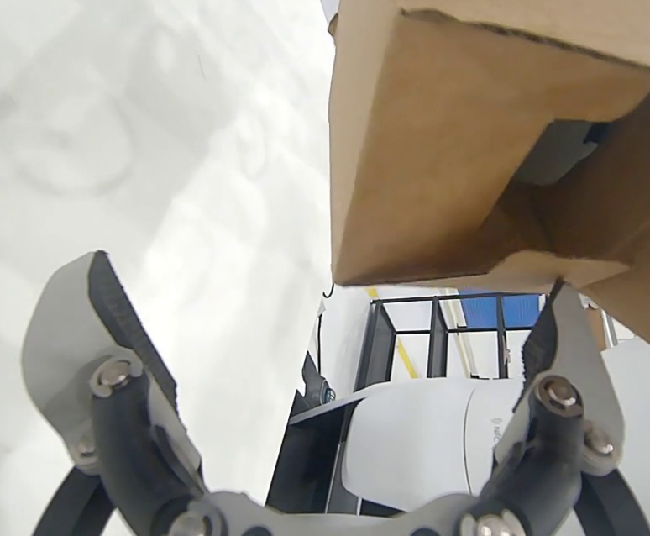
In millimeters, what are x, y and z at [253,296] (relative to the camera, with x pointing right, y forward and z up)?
(-67, 384, -26)

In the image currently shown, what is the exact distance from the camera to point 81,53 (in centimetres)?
23.3

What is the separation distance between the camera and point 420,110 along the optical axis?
0.076 m

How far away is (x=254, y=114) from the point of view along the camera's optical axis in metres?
0.405

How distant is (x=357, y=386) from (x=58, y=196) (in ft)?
6.568

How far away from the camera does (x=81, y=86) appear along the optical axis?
0.763 feet

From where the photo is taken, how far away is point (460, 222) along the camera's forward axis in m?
0.099

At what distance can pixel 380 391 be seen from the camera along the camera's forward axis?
0.636 meters

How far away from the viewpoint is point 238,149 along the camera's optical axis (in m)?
0.377

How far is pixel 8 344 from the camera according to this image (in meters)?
0.190

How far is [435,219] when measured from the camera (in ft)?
0.321

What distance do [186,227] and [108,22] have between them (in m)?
0.141

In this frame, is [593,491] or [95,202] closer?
[593,491]

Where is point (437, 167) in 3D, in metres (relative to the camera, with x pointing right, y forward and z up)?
(0.025, 0.086, 0.022)

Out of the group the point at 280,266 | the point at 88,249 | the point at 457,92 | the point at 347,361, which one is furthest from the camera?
the point at 347,361

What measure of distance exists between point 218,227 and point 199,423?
155 millimetres

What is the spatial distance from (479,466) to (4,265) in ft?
1.552

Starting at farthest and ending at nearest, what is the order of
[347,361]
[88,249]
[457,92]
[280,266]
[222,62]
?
[347,361]
[280,266]
[222,62]
[88,249]
[457,92]

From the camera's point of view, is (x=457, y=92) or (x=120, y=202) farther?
(x=120, y=202)

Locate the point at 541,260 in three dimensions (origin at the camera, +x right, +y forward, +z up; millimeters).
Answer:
(59, 106, 2)

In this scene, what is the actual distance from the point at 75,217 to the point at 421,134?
215mm

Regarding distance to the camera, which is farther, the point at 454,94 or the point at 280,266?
the point at 280,266

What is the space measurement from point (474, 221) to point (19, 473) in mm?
229
